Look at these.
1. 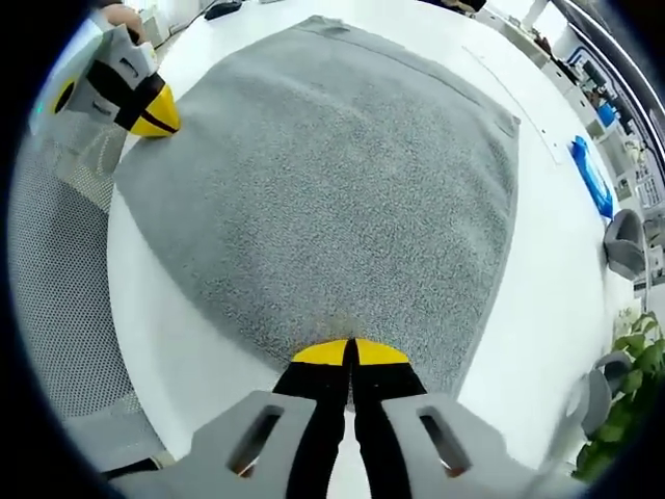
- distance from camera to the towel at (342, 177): 0.140 metres
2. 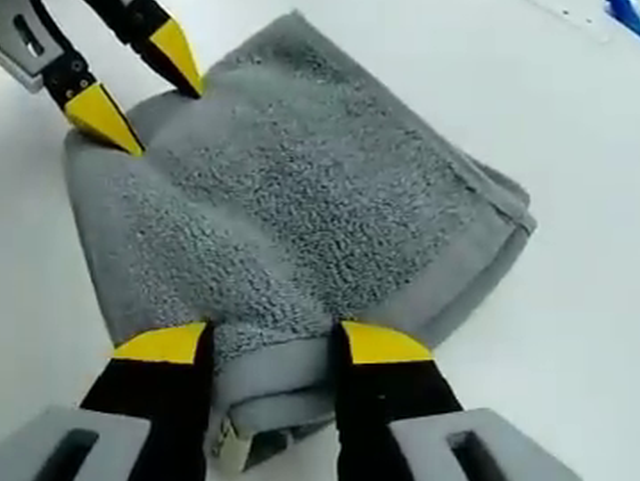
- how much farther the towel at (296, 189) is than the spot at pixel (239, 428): 0.052 metres
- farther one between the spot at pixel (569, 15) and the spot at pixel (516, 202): The spot at pixel (569, 15)
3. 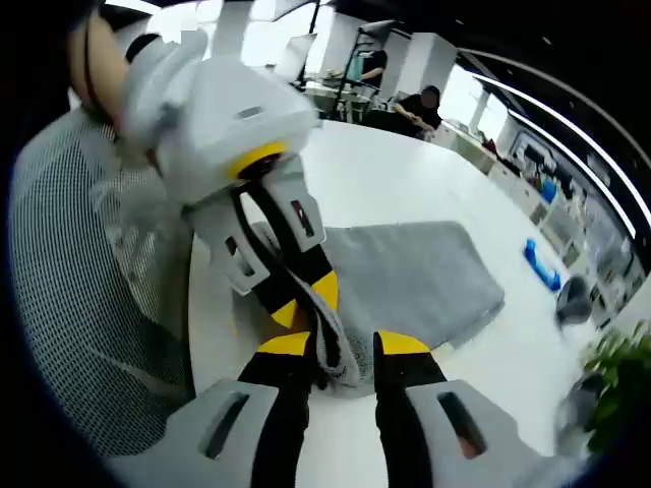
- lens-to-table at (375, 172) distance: 0.460 metres
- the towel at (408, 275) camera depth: 0.259 metres
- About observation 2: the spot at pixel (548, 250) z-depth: 0.168 metres
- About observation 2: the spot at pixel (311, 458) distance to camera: 0.125 metres
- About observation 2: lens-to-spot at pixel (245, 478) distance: 0.121 metres
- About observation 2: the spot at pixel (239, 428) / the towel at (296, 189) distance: 0.098 metres
